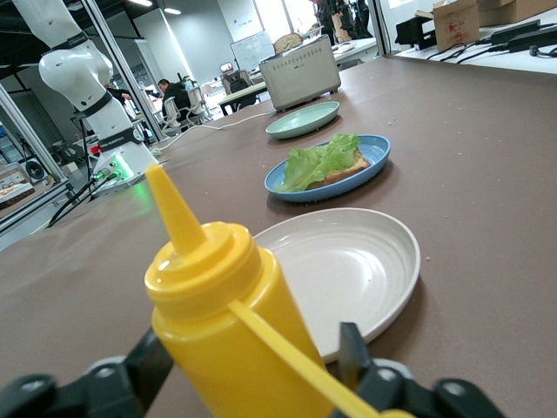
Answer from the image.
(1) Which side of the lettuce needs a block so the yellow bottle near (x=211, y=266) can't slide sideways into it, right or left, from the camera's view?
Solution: left
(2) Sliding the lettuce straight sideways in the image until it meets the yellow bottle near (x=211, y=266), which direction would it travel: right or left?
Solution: left
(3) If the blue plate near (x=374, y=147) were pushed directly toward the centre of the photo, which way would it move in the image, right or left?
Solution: left
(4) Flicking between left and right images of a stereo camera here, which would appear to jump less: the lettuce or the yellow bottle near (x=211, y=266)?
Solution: the lettuce
